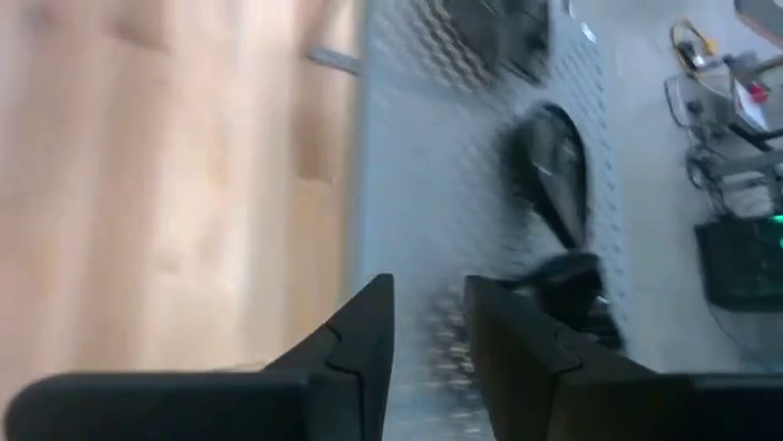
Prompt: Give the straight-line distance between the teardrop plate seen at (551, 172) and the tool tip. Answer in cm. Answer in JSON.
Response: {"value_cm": 15.9}

